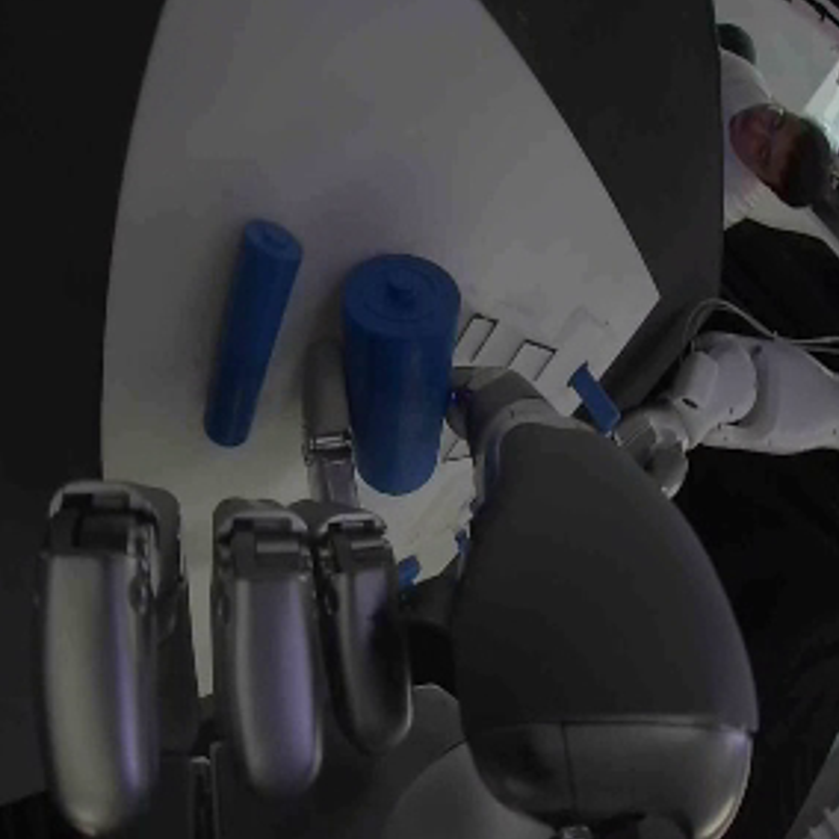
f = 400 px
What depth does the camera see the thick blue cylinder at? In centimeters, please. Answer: 10.3
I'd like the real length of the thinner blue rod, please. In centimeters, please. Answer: 5.1
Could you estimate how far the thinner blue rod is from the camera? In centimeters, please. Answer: 8.7
